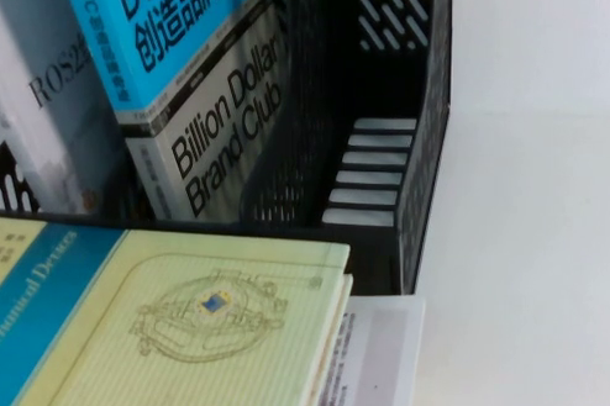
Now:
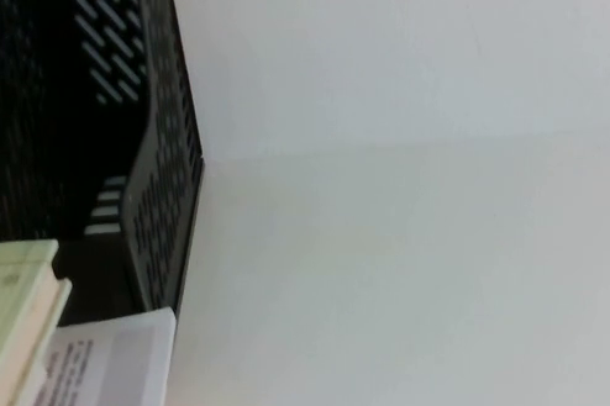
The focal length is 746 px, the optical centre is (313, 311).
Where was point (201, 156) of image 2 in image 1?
[449, 106]
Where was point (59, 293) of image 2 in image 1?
[344, 288]
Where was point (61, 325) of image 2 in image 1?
hidden
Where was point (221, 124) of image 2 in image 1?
[474, 75]
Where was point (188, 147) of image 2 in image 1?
[441, 104]
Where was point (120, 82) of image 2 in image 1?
[385, 30]
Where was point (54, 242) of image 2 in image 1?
[347, 248]
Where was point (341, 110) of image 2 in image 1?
[601, 72]
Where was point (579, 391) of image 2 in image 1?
out of view
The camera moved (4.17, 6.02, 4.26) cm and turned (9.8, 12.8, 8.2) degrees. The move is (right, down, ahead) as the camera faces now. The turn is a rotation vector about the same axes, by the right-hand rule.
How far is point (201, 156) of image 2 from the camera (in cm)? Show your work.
Same point in image 1: (449, 106)
Lens distortion: small
Without the rotation = (449, 106) rotated by (-9.8, -12.8, -8.2) degrees = (259, 235)
Parallax in y = 235 - 156 = 79 px
Pixels from centre = 235 - 311 = -76 px
Depth = (focal length * move down - pixels from centre * move ahead) / parallax = (746 * 6.02 - (-76) * 4.26) / 79 = (4490.92 - (-323.76)) / 79 = 4814.68 / 79 = 60.9 cm
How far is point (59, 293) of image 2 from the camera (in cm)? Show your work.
Same point in image 1: (344, 288)
Lens distortion: small
Without the rotation = (344, 288) rotated by (-9.8, -12.8, -8.2) degrees = (181, 425)
Parallax in y = 425 - 293 = 132 px
Pixels from centre = 425 - 311 = 114 px
Depth = (focal length * move down - pixels from centre * move ahead) / parallax = (746 * 6.02 - 114 * 4.26) / 132 = (4490.92 - 485.64) / 132 = 4005.28 / 132 = 30.3 cm
